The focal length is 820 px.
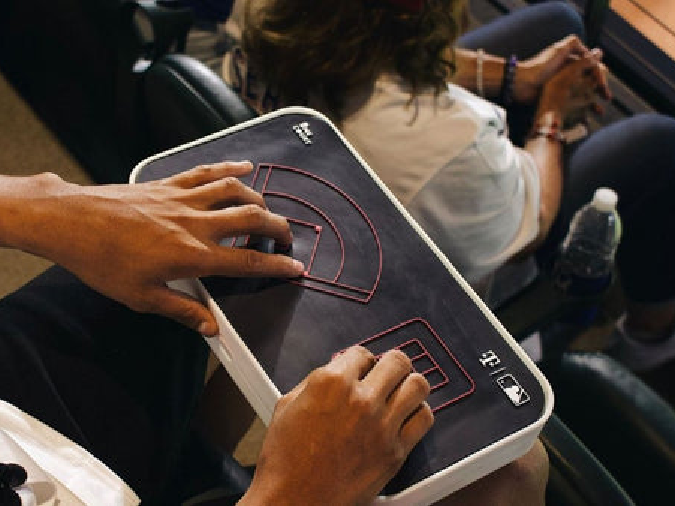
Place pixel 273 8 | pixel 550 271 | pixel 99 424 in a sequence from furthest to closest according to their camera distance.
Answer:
pixel 550 271, pixel 273 8, pixel 99 424

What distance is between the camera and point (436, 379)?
0.76m

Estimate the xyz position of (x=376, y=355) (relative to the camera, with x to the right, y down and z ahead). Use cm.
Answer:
(4, 10, 77)

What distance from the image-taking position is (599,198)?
136cm

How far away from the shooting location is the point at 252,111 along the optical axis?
3.33ft

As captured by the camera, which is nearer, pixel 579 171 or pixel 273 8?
pixel 273 8

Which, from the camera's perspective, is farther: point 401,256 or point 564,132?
point 564,132

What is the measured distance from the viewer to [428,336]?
79cm

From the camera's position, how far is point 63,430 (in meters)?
0.88

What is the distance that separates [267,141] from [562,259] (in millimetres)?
703

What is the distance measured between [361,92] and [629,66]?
0.76 meters

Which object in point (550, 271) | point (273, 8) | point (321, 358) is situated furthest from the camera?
point (550, 271)

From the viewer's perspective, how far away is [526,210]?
4.17 feet

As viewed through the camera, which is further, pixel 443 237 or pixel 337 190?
pixel 443 237

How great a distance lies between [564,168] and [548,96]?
0.14 metres

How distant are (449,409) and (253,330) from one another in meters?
0.20

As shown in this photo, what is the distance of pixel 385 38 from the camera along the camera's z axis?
111 centimetres

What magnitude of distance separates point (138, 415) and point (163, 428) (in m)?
0.04

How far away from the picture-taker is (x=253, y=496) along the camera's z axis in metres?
0.70

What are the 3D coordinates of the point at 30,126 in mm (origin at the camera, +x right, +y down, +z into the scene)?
(-751, -309, 2001)

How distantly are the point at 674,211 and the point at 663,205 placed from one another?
0.07 ft

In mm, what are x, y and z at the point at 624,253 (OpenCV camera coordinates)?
(570, 1, 1619)

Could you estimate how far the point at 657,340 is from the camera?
1668 millimetres
